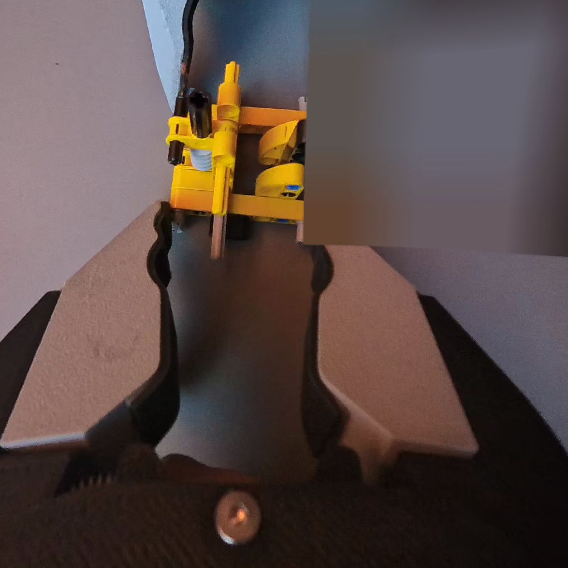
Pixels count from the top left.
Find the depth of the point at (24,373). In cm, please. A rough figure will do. 7 cm or so.
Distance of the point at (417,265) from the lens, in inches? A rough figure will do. Depth: 6 in.
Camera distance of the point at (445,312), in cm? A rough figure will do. Somewhere near 9 cm.
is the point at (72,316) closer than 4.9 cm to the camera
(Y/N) N
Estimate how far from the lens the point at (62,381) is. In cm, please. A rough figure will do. It's about 7 cm away.
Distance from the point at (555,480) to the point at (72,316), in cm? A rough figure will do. Roughly 9 cm in a straight line.
